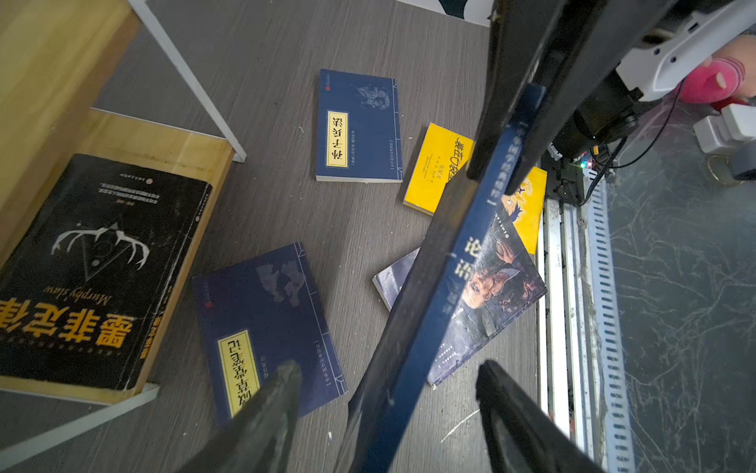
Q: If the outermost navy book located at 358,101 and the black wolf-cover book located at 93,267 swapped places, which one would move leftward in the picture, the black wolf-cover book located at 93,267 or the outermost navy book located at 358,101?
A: The outermost navy book
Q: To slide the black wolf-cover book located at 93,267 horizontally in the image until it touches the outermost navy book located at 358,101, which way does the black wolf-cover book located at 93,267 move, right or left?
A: Right
